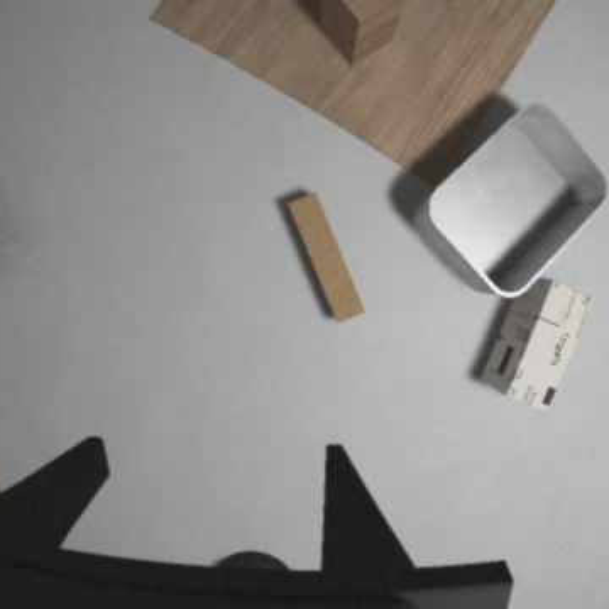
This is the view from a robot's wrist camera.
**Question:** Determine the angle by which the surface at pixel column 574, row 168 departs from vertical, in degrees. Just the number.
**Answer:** 0

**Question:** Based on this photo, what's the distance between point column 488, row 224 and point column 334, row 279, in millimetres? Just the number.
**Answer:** 158

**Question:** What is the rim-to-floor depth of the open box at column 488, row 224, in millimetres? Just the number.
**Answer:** 68

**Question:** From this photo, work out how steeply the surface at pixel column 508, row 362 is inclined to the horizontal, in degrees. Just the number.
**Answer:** 90

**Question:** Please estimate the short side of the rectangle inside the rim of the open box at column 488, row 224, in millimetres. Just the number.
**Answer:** 105

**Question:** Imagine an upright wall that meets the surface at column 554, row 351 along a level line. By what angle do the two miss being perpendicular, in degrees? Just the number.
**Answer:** 0

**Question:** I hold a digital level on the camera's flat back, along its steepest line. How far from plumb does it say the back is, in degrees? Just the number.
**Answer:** 86

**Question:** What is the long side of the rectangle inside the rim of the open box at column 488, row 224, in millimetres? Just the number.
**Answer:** 145

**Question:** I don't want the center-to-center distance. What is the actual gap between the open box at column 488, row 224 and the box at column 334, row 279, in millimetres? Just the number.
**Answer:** 74

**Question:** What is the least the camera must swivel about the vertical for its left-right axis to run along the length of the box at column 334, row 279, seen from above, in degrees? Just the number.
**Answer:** 67

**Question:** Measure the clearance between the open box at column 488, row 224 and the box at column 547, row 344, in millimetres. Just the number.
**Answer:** 11

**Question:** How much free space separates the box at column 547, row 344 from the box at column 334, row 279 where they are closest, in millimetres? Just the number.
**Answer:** 133

